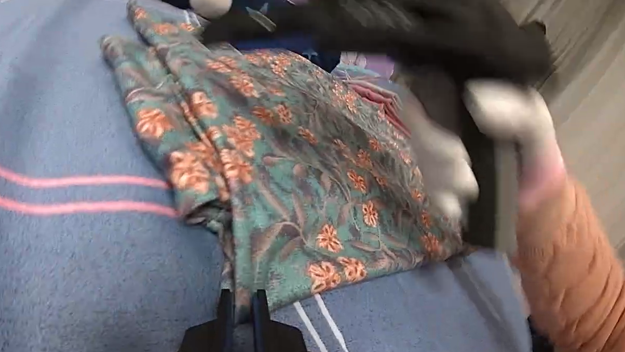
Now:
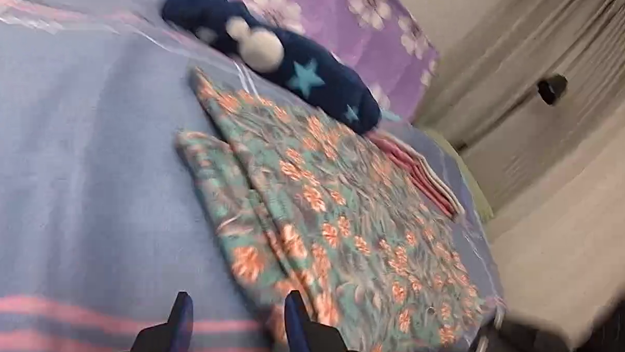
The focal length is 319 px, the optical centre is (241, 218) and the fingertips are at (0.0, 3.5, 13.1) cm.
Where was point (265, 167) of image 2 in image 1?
[186, 59]
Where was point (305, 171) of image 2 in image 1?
[238, 70]
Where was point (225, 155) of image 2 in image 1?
[146, 53]
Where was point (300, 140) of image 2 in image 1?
[239, 54]
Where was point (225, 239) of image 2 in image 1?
[131, 105]
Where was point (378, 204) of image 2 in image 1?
[334, 112]
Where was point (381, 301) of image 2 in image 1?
[331, 181]
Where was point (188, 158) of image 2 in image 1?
[108, 57]
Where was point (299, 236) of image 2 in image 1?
[211, 102]
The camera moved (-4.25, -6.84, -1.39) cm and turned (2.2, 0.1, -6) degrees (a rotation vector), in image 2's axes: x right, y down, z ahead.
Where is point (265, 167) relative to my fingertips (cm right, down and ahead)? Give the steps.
Same point in image 1: (186, 59)
Lens distortion: too large to triangulate
Depth by eye ≈ 22.1 cm
Right of the camera = (x - centre x) * depth / focal length = (265 - 241) * 22.1 / 319 = 1.7 cm
Down from the camera = (y - centre y) * depth / focal length = (167 - 218) * 22.1 / 319 = -3.5 cm
From the fingertips = (right, down, depth) - fingertips = (1.7, -3.5, 22.1) - (0.0, 3.5, 13.1) = (1.7, -7.0, 9.0) cm
If I closed now, would that point be between the fingertips? no
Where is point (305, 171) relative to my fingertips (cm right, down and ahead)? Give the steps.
Same point in image 1: (238, 70)
Lens distortion: too large to triangulate
Depth by eye ≈ 25.5 cm
Right of the camera ≈ 5.3 cm
Down from the camera ≈ -3.8 cm
From the fingertips = (right, down, depth) - fingertips = (5.3, -3.8, 25.5) - (0.0, 3.5, 13.1) = (5.3, -7.3, 12.4) cm
If I closed now, would that point be between the fingertips? no
